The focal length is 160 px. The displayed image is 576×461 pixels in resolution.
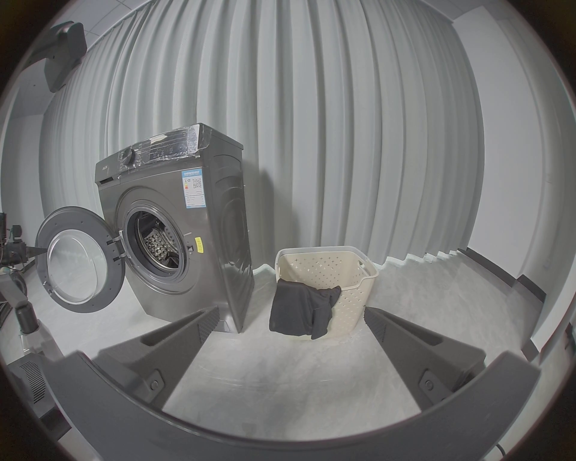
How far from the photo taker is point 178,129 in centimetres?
33.9

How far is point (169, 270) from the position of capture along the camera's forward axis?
0.590 meters

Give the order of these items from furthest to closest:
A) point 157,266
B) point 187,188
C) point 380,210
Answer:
point 380,210 → point 157,266 → point 187,188

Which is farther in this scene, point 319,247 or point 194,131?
point 319,247

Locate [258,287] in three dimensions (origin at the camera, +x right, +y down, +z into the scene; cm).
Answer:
(-19.3, 37.4, 97.1)

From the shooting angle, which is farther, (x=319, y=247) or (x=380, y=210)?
(x=380, y=210)

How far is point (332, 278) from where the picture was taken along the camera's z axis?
780 mm

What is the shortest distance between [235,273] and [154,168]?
49.6cm

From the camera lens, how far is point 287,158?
91.0 cm

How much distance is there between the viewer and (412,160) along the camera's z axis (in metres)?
0.870

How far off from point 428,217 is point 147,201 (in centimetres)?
174.2

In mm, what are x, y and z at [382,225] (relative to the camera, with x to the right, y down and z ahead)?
(695, -34, 1047)

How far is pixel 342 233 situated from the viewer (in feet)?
3.469

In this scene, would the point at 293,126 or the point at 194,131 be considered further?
the point at 293,126

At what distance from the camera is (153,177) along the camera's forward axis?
0.378 metres

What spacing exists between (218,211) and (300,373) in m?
0.677

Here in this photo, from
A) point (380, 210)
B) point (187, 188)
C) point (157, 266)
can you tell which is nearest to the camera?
point (187, 188)

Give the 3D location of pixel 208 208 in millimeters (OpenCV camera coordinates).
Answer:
(-233, -65, 424)

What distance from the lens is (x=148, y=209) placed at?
1.384ft

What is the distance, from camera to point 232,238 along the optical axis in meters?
0.617

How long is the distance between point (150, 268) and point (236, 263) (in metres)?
0.406

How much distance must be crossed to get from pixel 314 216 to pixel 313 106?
2.213 ft

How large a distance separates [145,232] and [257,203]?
69.6cm
